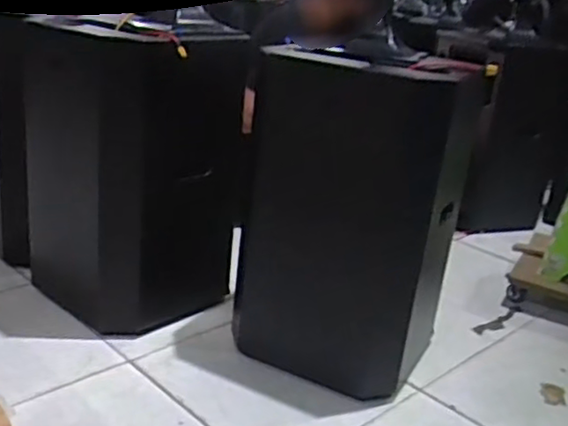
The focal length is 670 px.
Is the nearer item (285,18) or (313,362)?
(313,362)

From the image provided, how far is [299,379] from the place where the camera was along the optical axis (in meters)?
1.222

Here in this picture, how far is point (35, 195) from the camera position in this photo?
135.9 centimetres

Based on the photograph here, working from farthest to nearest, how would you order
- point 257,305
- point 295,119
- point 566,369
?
point 566,369 → point 257,305 → point 295,119

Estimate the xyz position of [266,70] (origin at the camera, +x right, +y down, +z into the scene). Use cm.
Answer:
(-2.9, -23.6, 111.1)

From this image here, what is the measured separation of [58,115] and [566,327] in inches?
47.40

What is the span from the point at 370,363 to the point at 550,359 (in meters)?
0.482

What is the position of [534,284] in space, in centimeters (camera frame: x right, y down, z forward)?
(58.4, 16.8, 159.6)

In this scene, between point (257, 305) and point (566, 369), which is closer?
point (257, 305)

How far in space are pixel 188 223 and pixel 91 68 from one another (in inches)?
13.96

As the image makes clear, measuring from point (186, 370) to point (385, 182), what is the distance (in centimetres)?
51.2

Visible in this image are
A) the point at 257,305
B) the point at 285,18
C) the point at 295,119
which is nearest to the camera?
the point at 295,119

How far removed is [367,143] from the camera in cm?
107.7

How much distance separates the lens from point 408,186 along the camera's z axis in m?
1.085

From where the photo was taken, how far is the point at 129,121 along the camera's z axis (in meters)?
1.157

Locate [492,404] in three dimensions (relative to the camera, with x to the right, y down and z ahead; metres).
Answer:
(0.379, 0.348, 1.237)

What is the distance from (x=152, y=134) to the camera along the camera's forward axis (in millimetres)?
1185

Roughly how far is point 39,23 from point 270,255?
1.980 ft

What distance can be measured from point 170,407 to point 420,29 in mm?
1591

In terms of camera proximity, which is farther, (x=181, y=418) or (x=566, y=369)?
(x=566, y=369)

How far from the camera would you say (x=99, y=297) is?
4.134ft

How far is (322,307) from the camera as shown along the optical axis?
118.1 cm

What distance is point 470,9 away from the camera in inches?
104.15
